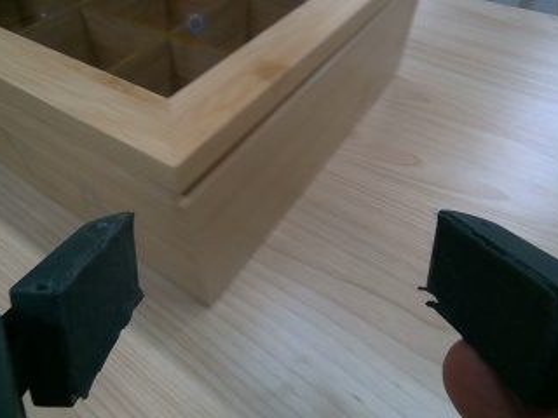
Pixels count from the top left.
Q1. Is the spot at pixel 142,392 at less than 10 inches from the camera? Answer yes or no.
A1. Yes

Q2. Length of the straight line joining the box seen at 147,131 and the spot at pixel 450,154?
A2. Close to 7.6 inches.

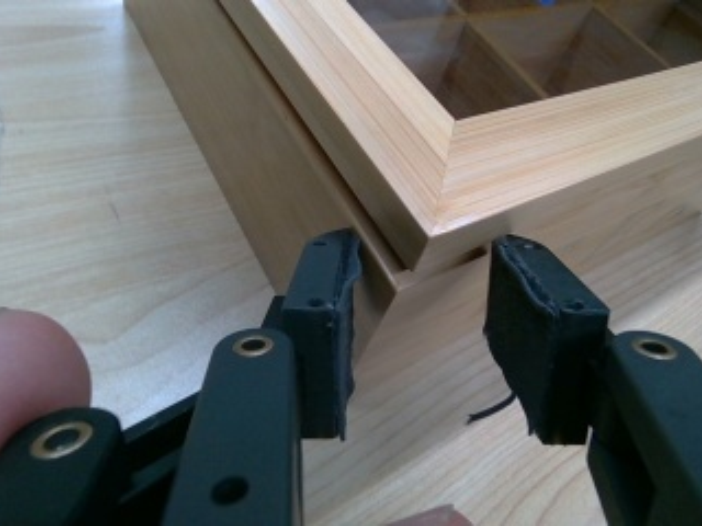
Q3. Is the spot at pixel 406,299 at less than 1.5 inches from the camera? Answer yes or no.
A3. No

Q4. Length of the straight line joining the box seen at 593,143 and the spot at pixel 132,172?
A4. Close to 6.4 inches.

